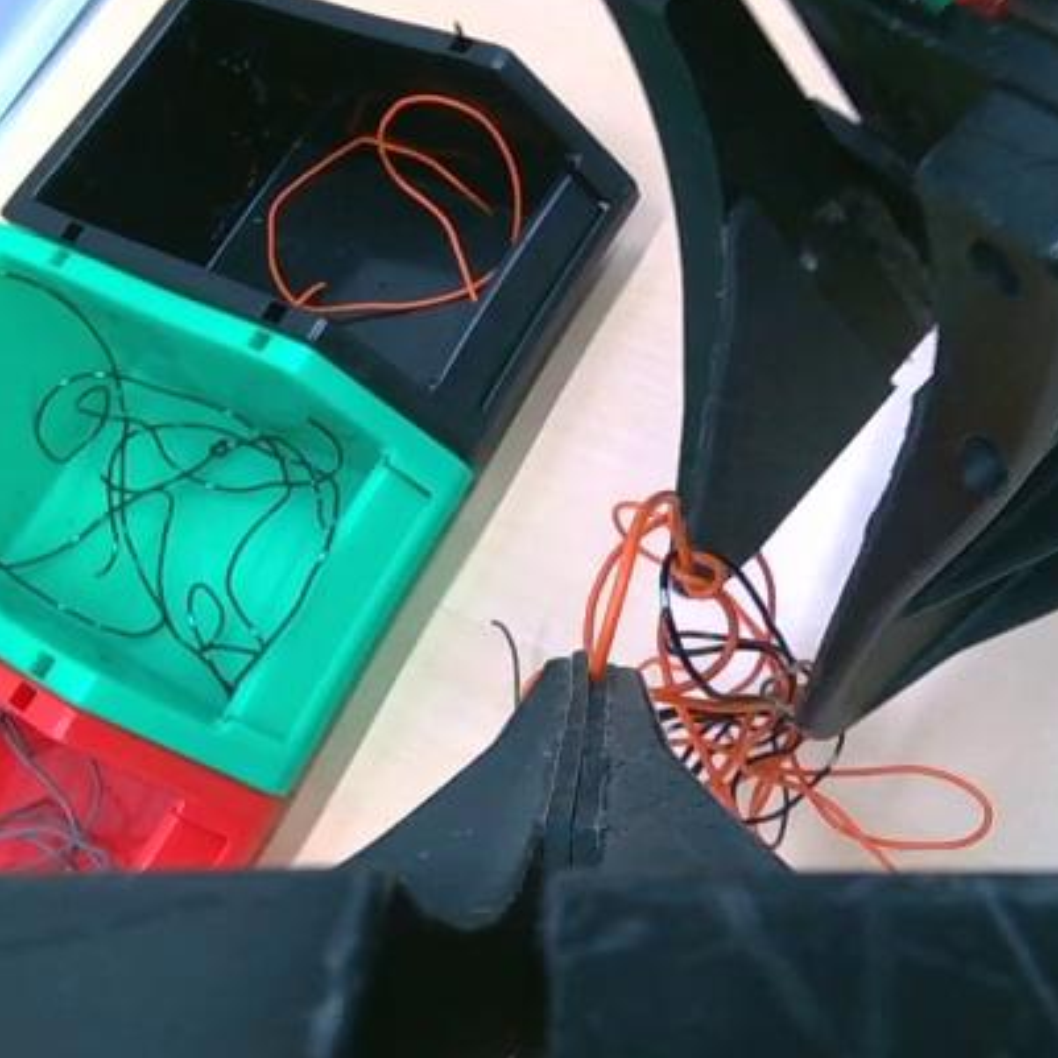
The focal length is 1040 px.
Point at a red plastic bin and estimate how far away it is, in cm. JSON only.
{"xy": [172, 816], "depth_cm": 29.5}
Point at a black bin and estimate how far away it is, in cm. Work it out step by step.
Pixel: (249, 80)
Opposite edges: (123, 64), (574, 301)
Apparent size = sqrt((574 - 123)**2 + (301 - 64)**2) = 509 px
True size ~ 18.4 cm
Depth = focal length * true size / apparent size = 1040 * 18.4 / 509 = 37.6 cm
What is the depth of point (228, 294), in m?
0.316
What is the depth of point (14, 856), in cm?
34.3
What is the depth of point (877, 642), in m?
0.171
